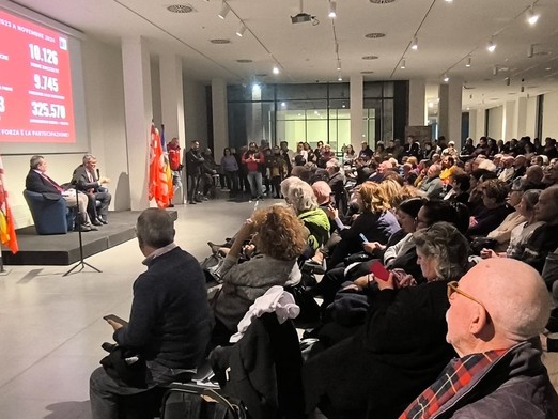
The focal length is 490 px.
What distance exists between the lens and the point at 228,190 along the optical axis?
50.0ft

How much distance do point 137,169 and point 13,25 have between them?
332 centimetres

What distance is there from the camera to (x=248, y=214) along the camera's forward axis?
9.99 metres

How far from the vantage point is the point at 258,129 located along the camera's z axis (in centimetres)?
1780

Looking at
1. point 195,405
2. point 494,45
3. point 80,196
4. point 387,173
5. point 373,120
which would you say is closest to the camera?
point 195,405

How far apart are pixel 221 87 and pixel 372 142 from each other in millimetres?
5616

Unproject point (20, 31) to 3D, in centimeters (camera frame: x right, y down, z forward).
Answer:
(-381, -263, 754)

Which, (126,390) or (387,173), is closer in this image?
(126,390)

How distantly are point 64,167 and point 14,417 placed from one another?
6933 mm

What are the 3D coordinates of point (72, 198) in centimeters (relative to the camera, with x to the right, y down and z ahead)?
(-310, -17, 762)

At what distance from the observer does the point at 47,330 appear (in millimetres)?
3886

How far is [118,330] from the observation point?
2347 mm

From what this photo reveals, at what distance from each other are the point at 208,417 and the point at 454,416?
1.32 meters

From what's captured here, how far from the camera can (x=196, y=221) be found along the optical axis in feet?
30.0

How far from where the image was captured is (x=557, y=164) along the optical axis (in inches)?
218

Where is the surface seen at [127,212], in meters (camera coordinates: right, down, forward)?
(-3.02, 0.05, 10.08)

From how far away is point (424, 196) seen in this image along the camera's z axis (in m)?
5.96

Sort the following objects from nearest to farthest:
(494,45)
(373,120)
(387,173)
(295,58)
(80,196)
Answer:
(387,173), (80,196), (494,45), (295,58), (373,120)

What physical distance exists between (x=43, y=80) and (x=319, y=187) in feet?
18.1

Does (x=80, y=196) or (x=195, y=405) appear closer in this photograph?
(x=195, y=405)

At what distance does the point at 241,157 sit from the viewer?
43.7 ft

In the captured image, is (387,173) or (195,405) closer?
(195,405)

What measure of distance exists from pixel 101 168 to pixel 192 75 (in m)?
6.04
